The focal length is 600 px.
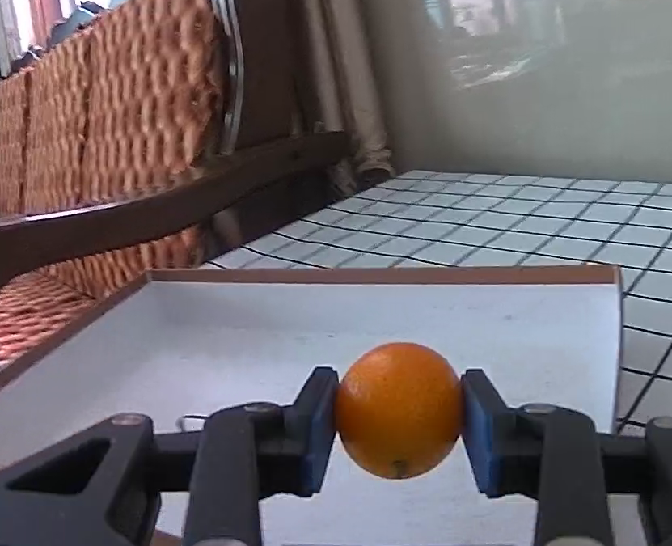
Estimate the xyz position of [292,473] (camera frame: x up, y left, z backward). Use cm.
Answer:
(-3.2, 0.8, -9.4)

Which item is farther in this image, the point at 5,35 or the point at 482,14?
the point at 5,35

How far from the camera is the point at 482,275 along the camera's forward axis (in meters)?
0.325

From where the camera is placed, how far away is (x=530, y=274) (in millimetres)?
311

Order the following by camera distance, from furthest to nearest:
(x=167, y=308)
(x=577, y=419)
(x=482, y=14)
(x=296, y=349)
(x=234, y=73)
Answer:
(x=234, y=73) > (x=482, y=14) > (x=167, y=308) > (x=296, y=349) > (x=577, y=419)

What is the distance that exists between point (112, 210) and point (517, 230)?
38.2cm

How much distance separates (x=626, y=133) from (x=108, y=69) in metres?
0.830

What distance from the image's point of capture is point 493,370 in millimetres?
307

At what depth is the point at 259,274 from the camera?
1.306 feet

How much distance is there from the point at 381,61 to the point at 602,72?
316 millimetres

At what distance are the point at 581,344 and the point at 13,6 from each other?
2046mm

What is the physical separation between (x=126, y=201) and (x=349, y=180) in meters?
0.336

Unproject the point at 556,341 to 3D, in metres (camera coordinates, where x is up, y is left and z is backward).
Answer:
(-0.038, -0.117, -0.308)

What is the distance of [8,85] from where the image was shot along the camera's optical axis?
1.582 m

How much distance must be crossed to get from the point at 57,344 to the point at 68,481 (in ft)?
1.051

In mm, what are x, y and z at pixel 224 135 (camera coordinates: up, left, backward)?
(169, 141, -733)

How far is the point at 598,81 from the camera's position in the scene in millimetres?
570

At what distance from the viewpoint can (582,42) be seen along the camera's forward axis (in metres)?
0.566

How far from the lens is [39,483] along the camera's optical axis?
0.248 feet

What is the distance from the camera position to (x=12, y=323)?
970 mm

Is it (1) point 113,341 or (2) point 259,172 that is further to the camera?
(2) point 259,172

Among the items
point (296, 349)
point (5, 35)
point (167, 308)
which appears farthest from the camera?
point (5, 35)

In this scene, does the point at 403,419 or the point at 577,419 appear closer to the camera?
the point at 577,419
